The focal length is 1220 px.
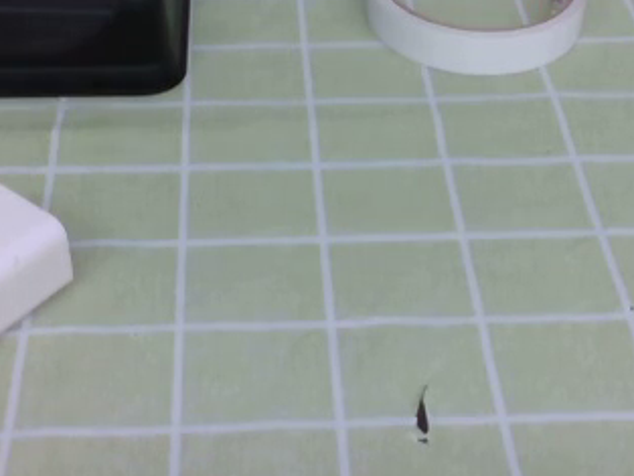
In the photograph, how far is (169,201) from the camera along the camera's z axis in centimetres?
43.4

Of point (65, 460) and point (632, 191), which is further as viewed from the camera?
point (632, 191)

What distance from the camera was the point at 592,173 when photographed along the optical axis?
457 millimetres

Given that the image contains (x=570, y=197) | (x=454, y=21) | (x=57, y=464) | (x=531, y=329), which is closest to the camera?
(x=57, y=464)

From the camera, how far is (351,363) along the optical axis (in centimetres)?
38.5

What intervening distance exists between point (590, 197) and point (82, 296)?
18.5cm

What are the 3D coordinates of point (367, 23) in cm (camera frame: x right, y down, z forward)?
(2.2, -9.2, 52.3)

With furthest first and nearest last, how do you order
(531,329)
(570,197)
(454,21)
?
(454,21), (570,197), (531,329)

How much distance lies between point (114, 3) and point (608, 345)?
21.9 cm

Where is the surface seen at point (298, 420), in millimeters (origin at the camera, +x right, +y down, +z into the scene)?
(-5, 54, 368)

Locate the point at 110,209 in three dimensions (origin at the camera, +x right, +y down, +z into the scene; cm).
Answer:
(-7.2, -1.0, 43.0)

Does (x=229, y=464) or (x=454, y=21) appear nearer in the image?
(x=229, y=464)

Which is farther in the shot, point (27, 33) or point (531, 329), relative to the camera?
point (27, 33)

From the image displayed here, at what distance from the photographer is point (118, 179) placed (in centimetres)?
44.1

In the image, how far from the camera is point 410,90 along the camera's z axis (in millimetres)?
490

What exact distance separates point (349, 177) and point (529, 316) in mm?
89

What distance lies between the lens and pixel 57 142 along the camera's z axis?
45.4cm

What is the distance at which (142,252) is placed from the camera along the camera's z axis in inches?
16.34

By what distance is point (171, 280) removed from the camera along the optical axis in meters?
0.406

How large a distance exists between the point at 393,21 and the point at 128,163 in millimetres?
131

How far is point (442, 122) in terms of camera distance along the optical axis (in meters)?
0.476

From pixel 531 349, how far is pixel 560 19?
168 mm

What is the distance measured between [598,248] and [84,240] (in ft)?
0.582
